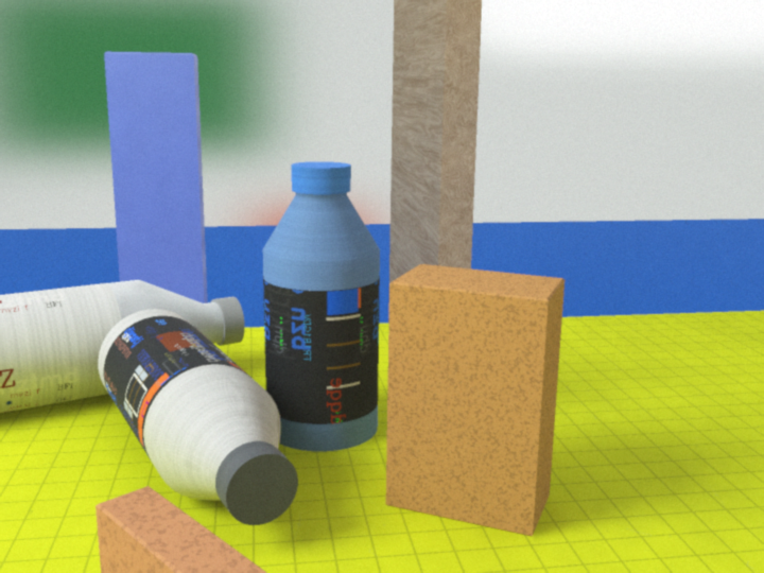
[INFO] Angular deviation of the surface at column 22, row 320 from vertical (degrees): 47
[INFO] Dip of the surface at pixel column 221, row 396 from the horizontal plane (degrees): 26
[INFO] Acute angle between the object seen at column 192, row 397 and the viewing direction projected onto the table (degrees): 30
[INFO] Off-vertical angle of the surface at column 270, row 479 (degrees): 0
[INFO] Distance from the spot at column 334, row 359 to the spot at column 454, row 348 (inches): 3.5
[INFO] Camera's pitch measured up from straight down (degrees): 76
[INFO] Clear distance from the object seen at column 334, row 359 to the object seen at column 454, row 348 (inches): 1.5
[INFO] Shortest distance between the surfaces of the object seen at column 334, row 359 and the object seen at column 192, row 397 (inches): 0.6
